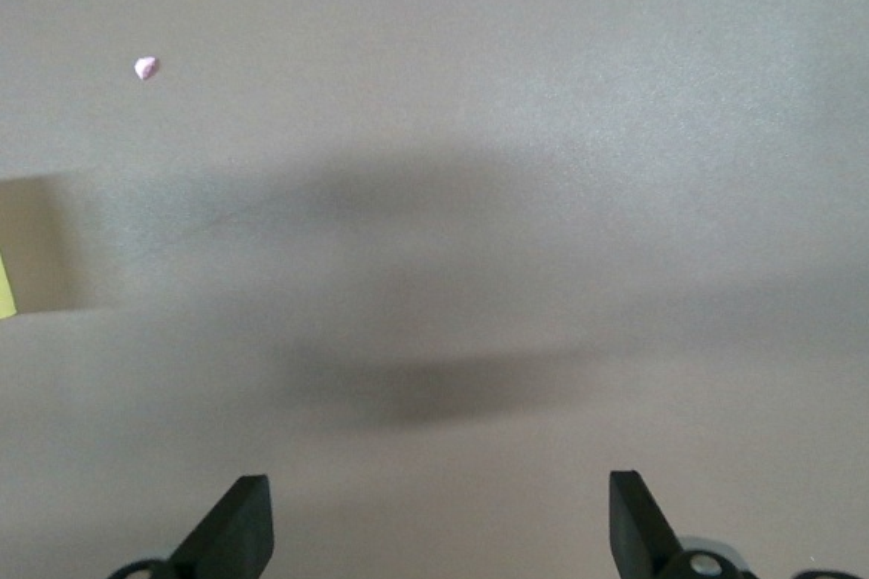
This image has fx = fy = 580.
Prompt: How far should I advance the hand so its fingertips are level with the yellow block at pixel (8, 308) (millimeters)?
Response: 117 mm

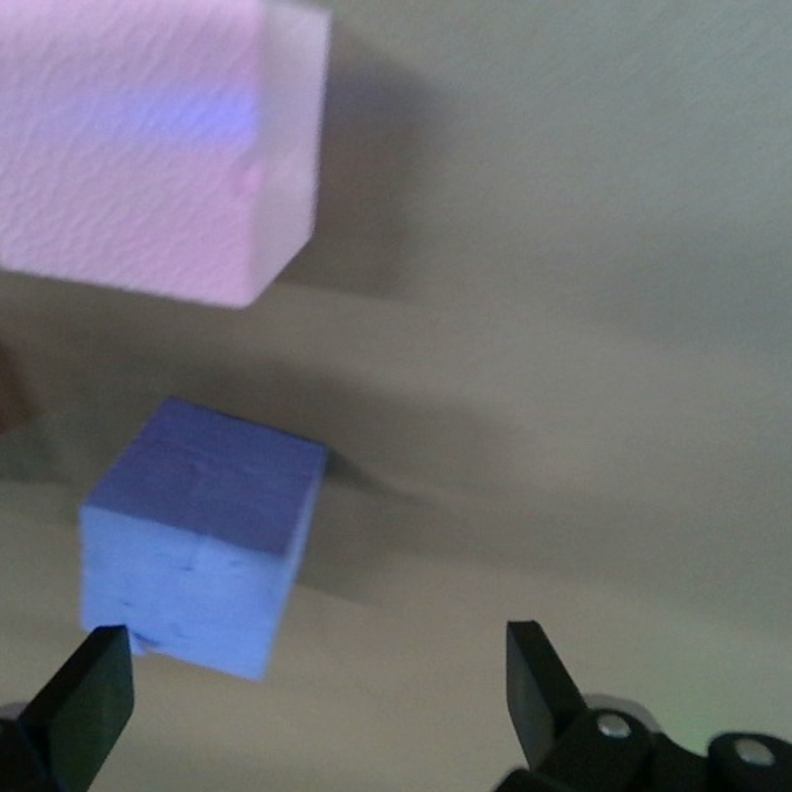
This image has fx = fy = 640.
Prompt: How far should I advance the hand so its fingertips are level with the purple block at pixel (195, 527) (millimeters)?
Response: 17 mm

